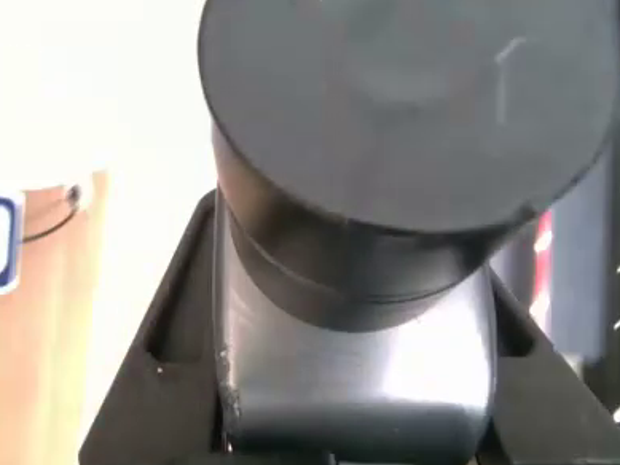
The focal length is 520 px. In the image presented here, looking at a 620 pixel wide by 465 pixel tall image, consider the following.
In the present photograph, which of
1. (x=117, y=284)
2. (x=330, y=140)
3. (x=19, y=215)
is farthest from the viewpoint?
(x=117, y=284)

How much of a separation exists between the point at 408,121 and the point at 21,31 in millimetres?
607

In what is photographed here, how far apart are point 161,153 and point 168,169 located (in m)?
0.024

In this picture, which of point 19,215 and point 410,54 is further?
point 19,215

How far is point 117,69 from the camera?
0.526 m

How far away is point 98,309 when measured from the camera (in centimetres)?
70.6

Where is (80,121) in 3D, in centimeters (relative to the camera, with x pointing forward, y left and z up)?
(51.5, 23.7, 11.5)

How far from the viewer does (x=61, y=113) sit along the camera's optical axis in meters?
0.527

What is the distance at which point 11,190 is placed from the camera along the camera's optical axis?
1.471 ft

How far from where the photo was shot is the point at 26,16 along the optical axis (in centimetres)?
51.3

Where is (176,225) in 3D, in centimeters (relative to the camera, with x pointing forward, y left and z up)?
(70.2, 18.6, 1.0)

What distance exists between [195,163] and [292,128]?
2.246ft

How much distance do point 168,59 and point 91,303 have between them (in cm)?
35.9

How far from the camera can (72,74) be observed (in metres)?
0.539

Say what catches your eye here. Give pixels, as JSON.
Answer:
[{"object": "bottle", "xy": [359, 289]}]

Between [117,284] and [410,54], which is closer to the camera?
[410,54]

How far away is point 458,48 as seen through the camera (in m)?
0.048

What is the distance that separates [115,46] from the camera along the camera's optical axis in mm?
518
